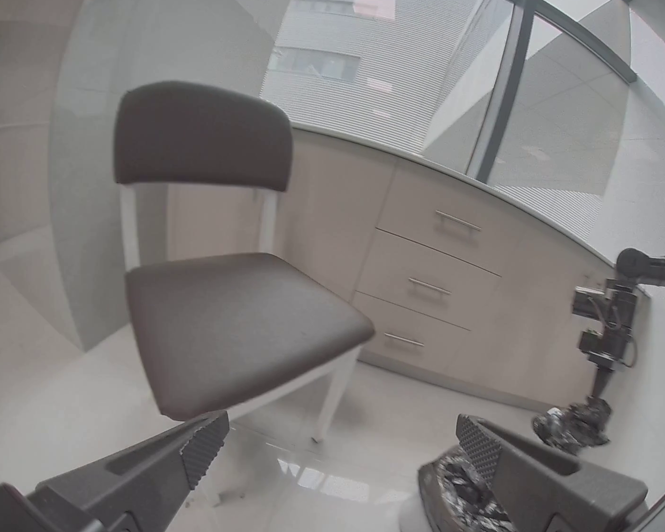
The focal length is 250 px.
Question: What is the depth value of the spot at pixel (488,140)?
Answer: I'd estimate 94.8 cm.

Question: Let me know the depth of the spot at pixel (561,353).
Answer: Looks like 73.3 cm.

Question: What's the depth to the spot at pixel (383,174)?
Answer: The spot at pixel (383,174) sits about 70.5 cm away.

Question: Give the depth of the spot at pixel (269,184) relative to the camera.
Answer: Its depth is about 58.6 cm.

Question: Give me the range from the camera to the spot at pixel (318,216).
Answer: About 78.5 cm from the camera.

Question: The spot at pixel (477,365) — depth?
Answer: Its depth is about 83.2 cm.

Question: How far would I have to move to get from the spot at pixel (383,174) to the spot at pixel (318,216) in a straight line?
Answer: My estimate is 23.7 cm.

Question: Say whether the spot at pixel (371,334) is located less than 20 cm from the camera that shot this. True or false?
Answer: False.

